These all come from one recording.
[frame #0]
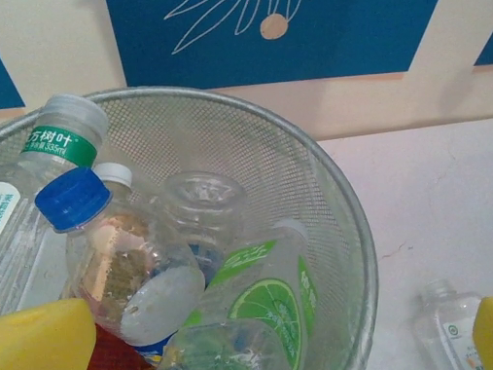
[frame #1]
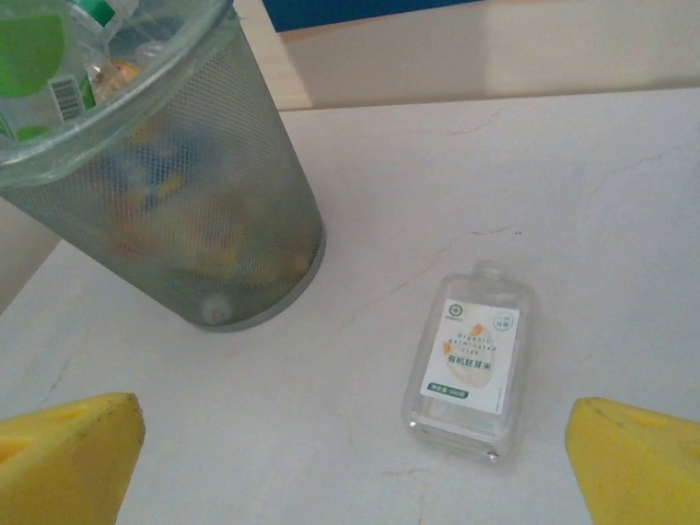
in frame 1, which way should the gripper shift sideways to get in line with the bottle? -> Right.
